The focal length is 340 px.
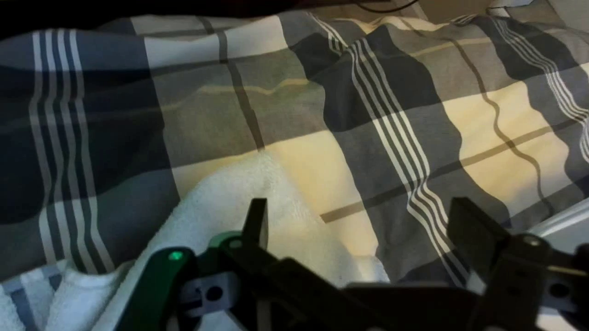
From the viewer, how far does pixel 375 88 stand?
364mm

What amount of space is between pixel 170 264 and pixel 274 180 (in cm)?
15.3

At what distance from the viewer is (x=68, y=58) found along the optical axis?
0.319 m

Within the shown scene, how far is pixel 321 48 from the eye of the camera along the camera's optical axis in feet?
1.284

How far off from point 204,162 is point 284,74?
0.438 feet

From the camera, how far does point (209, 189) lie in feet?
0.829

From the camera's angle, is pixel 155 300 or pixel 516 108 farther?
pixel 516 108

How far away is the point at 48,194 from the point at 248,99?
6.93 inches

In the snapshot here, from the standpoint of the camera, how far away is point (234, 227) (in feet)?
0.806

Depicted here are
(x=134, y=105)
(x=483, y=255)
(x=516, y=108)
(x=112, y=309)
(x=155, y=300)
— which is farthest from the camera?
(x=516, y=108)

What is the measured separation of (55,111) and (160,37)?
0.134 meters

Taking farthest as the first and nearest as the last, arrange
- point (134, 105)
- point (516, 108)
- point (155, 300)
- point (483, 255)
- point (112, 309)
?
1. point (516, 108)
2. point (134, 105)
3. point (112, 309)
4. point (483, 255)
5. point (155, 300)

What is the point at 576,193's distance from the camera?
1.286ft

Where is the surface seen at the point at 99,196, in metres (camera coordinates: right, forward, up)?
(-0.148, 0.253, -0.021)

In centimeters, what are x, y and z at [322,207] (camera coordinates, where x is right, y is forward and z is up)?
(2.3, 29.1, -3.4)

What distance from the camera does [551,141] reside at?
0.414m

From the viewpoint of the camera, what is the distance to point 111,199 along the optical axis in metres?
0.252

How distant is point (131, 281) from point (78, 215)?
6.8 centimetres

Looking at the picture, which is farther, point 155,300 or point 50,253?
point 50,253

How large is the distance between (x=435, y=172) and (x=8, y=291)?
1.170 feet

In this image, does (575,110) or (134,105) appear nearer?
(134,105)

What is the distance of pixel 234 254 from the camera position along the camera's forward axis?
0.356 feet

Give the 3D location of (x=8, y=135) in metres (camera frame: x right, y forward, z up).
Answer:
(-0.220, 0.258, 0.025)
